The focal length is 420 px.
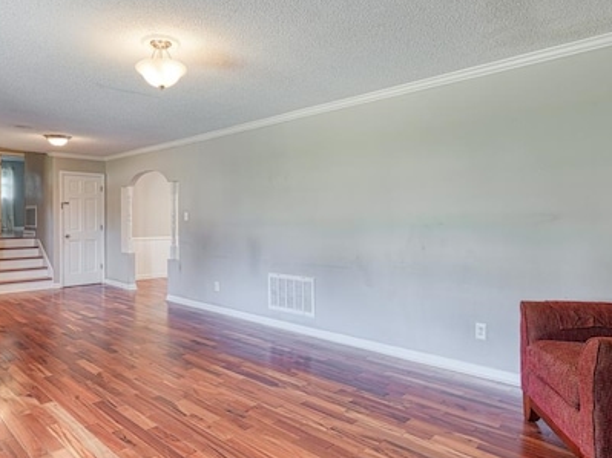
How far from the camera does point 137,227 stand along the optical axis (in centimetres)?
797

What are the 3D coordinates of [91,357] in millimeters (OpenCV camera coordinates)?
(-1904, 1135, 3520)

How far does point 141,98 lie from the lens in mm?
3871

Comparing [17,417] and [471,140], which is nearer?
[17,417]

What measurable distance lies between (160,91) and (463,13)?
2509 millimetres

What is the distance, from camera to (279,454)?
220 centimetres

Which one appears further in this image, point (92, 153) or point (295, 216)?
point (92, 153)

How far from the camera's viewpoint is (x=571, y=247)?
122 inches

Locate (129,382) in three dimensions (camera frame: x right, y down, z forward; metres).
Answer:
(-1.33, 1.15, 3.03)

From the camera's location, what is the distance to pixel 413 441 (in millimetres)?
2426

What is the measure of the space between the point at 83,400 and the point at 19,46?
2410mm

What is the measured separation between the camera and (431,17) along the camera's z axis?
2520mm

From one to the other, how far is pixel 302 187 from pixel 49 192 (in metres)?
5.10

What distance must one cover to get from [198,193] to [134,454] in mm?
4001

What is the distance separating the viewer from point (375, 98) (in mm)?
4005

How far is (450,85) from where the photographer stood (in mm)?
3566

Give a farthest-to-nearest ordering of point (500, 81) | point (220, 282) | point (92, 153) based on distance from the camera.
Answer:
1. point (92, 153)
2. point (220, 282)
3. point (500, 81)

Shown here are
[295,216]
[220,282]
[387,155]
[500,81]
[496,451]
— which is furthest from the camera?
[220,282]

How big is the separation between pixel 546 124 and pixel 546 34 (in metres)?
0.61

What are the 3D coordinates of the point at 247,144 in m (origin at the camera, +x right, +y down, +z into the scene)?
(-0.74, -1.04, 5.08)

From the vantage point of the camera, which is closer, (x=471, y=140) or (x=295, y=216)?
(x=471, y=140)

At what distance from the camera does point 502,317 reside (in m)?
3.34

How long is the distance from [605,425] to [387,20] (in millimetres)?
2256
